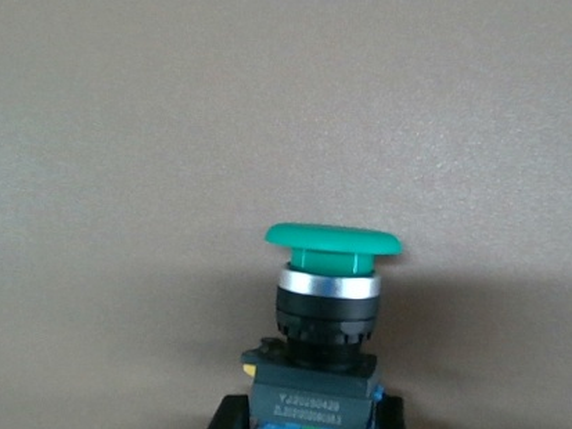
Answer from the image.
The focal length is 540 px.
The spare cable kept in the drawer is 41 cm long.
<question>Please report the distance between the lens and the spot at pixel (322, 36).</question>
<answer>Roughly 0.175 m.</answer>
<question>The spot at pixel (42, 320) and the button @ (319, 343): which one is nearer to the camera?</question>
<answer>The button @ (319, 343).</answer>
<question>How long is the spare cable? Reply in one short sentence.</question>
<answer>The spare cable is 41 cm long.</answer>
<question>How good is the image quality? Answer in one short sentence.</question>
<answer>The image is somewhat soft and grainy, so the small printed text is hard to read.</answer>
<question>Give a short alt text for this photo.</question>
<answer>Green push button on beige surface</answer>
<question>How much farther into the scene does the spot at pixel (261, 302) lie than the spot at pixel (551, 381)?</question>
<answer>Roughly 0.025 m.</answer>
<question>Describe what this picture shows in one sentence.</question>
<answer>A green mushroom-head push button with a silver ring and a black body is seen against a plain brownish-beige surface, near the bottom of the view.</answer>
